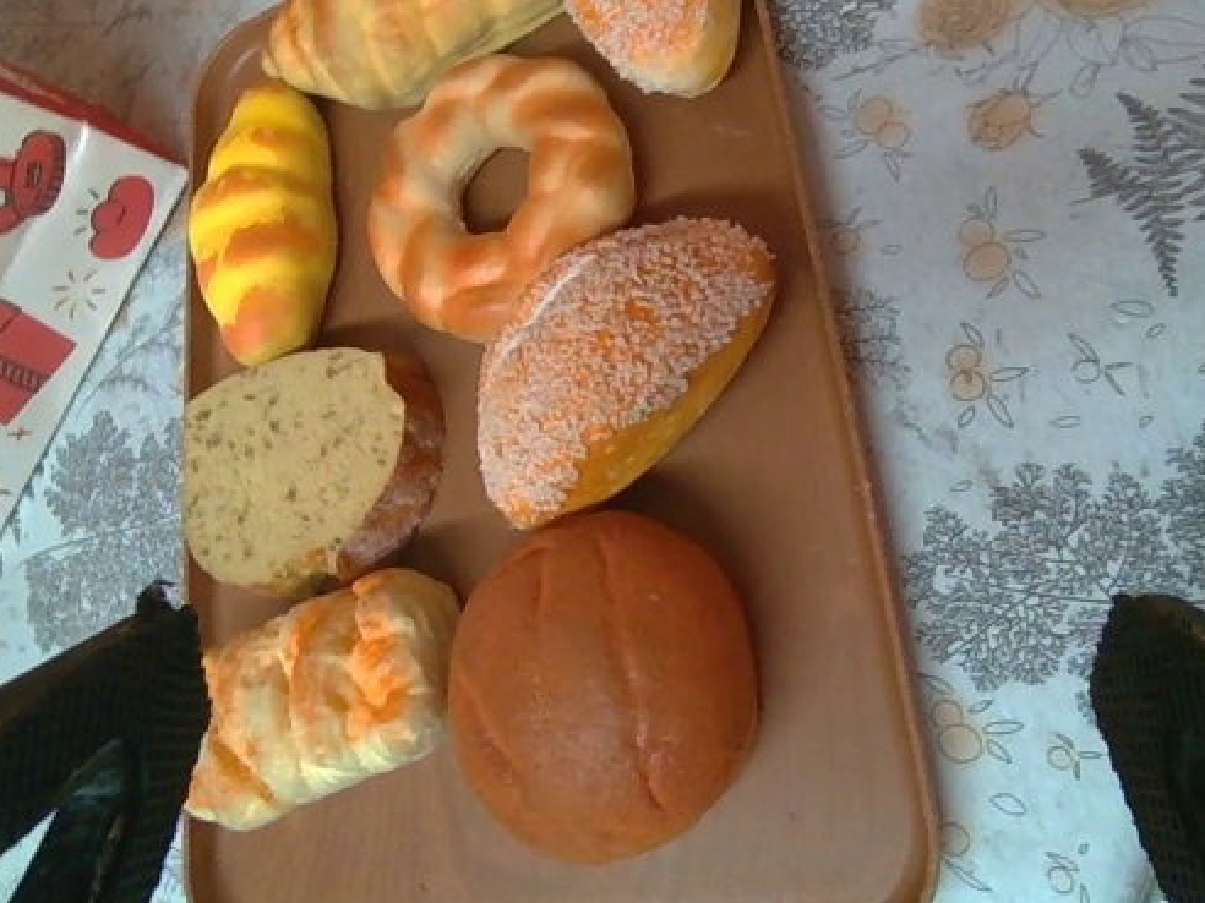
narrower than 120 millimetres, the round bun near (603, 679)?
yes
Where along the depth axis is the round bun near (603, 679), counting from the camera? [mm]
243
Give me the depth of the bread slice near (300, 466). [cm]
33.9
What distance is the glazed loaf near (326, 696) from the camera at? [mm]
284
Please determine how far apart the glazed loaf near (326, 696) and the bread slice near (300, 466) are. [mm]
87
